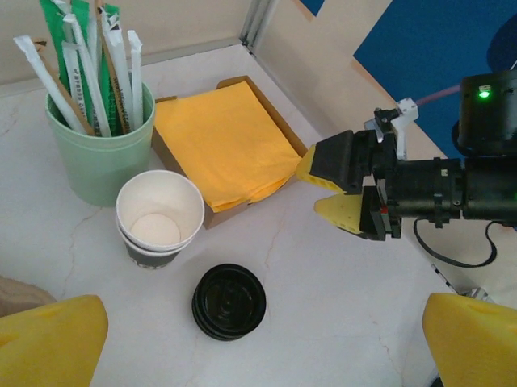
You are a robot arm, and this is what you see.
Input: Does a 200 mm opening suffice to grasp the loose black lid at (228, 301) across its width? (Y/N)
Output: Y
Input: Depth estimate for the loose black lid at (228, 301), please. Use a full sentence.
Output: The loose black lid at (228, 301) has a depth from the camera of 401 mm.
